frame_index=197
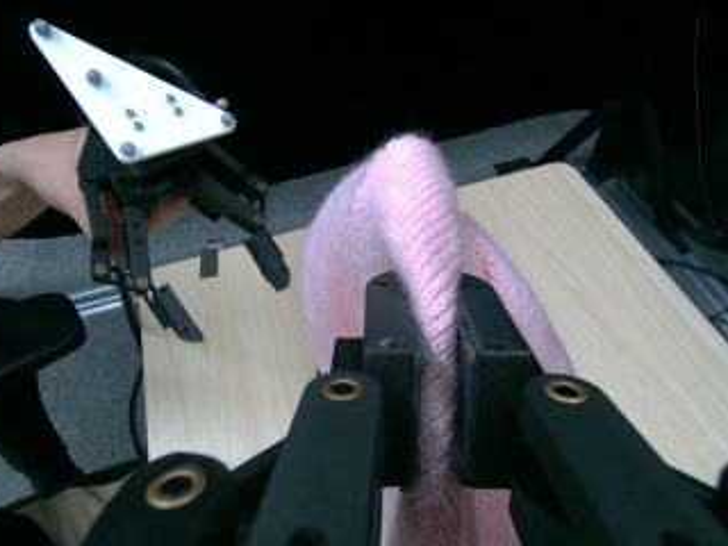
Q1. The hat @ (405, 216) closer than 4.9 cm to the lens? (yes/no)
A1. No

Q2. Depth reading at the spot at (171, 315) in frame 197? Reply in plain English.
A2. The estimated depth of the spot at (171, 315) in frame 197 from the camera is 28.4 cm.

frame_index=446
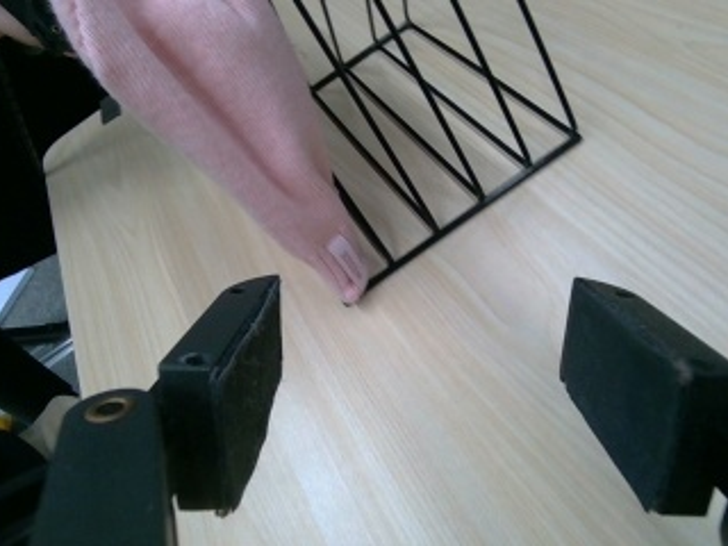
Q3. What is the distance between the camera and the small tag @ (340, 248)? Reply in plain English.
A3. The small tag @ (340, 248) appears at a camera distance of 24.4 cm.

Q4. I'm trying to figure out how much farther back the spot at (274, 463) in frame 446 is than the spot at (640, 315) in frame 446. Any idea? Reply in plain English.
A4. Depth-wise, the spot at (274, 463) in frame 446 exceeds the spot at (640, 315) in frame 446 by 16.3 cm.

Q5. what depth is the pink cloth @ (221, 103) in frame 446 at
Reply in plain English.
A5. The camera sees the pink cloth @ (221, 103) in frame 446 at a depth of 19.4 cm.

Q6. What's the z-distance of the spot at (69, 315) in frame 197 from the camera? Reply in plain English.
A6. The camera sees the spot at (69, 315) in frame 197 at a depth of 53.4 cm.

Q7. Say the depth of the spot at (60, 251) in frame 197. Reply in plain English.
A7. Seen from the camera, the spot at (60, 251) in frame 197 lies at a depth of 150.0 cm.

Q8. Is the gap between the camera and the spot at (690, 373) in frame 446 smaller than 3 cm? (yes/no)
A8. No

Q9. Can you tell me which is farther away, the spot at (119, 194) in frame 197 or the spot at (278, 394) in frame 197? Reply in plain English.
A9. Between the spot at (119, 194) in frame 197 and the spot at (278, 394) in frame 197, the greater distance from the camera belongs to the spot at (278, 394) in frame 197.

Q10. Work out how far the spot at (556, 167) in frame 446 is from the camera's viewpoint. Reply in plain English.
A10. Measured from the camera, the spot at (556, 167) in frame 446 is 26.9 cm away.

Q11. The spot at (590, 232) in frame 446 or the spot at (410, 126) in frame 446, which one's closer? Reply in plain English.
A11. The spot at (410, 126) in frame 446 and the spot at (590, 232) in frame 446 differ in depth, and the closer of them is the spot at (590, 232) in frame 446.

